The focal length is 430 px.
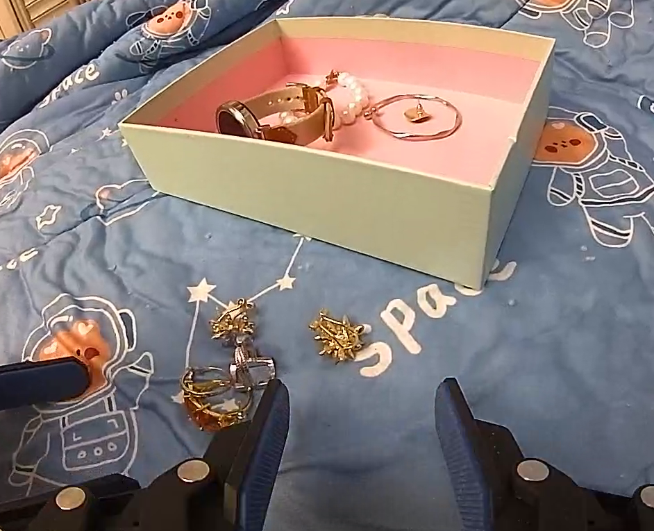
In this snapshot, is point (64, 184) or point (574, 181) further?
point (64, 184)

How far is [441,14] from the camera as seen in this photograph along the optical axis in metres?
0.294

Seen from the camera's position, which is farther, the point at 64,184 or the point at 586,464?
the point at 64,184

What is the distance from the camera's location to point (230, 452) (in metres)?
0.086

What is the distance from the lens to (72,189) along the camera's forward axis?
0.837ft

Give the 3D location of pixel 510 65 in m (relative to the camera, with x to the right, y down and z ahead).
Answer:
(0.106, -0.119, 0.215)

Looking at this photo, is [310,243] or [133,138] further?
[133,138]

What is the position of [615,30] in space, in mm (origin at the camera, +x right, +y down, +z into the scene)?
(211, -180, 229)

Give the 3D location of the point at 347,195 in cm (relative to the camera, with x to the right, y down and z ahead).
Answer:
(0.7, -2.5, 15.3)

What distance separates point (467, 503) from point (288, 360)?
0.088m

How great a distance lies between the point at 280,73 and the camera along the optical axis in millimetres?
306

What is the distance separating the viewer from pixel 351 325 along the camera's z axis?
0.155 m

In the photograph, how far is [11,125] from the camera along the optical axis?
307mm

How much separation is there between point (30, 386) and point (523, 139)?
0.712 ft

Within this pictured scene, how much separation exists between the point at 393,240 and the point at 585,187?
104mm

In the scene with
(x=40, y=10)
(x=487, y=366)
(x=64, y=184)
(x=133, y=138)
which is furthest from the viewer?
(x=40, y=10)

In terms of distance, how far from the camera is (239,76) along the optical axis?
0.273 metres

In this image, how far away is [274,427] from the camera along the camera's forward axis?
0.104 m

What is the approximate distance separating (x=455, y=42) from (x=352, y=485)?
0.239 m

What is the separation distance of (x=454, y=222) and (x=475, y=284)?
30 mm

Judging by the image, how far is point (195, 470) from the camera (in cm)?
7.6

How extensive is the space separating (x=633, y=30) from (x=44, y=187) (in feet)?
1.490

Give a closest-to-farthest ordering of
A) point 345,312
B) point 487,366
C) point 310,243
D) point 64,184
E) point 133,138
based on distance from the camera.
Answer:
point 487,366 < point 345,312 < point 310,243 < point 133,138 < point 64,184
